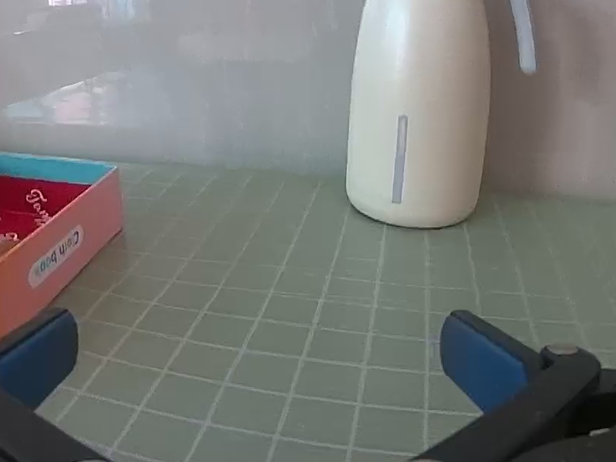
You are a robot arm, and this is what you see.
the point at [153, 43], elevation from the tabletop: 0.136 m
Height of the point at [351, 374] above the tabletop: 0.000 m
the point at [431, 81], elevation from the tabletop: 0.131 m
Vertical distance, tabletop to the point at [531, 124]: 0.074 m
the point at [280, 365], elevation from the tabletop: 0.000 m
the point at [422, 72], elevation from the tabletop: 0.138 m
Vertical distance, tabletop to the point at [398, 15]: 0.184 m
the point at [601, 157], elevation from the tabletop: 0.046 m
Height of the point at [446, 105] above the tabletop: 0.112 m
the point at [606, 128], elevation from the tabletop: 0.078 m
